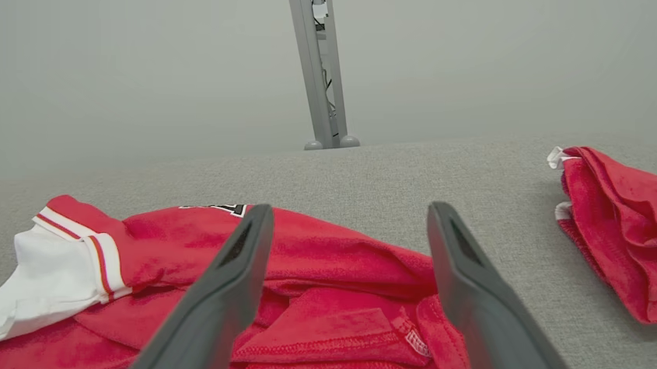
Depth to the point at [485, 203], please. Use inches. Reply in plain English.

The point at [485, 203] has a depth from the camera of 12.9 inches.

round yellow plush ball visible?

No

